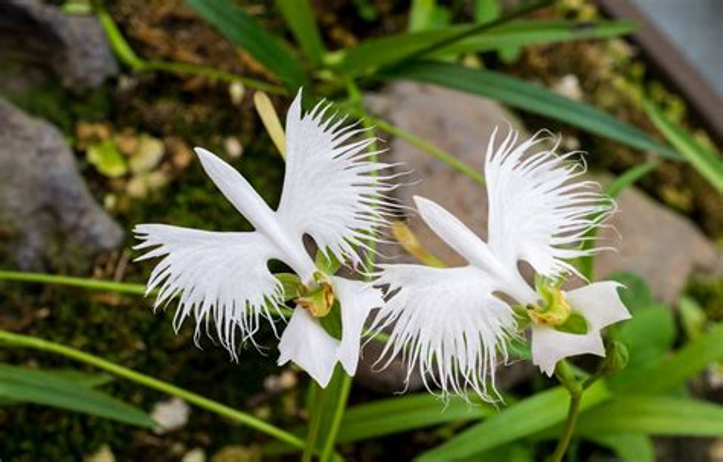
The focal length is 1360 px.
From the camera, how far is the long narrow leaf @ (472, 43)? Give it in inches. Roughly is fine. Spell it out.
ten inches

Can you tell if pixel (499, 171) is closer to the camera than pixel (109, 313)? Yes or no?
yes

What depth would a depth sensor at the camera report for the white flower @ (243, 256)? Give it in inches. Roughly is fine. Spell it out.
six inches

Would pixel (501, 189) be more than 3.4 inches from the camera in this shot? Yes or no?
yes

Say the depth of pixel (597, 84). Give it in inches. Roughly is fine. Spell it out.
twelve inches

